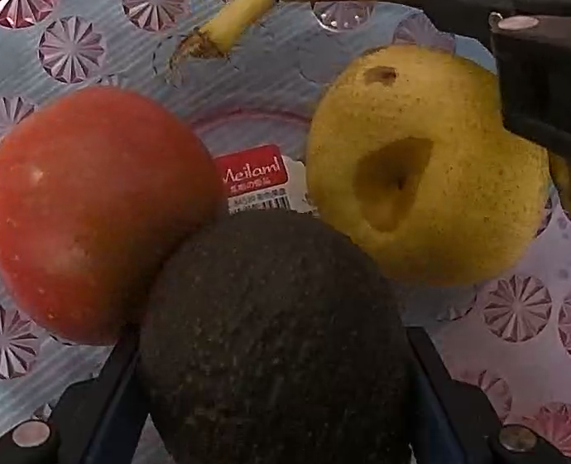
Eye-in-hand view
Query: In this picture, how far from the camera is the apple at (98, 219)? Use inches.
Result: It's about 4.2 in away.
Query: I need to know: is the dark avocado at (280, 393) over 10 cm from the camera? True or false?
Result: false
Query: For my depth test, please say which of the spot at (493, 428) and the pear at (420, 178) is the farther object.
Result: That would be the pear at (420, 178).
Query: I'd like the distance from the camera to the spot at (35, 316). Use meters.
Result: Around 0.114 m.
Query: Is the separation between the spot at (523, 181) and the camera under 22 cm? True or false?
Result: true
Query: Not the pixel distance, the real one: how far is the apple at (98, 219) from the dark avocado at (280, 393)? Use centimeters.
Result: My estimate is 5.7 cm.
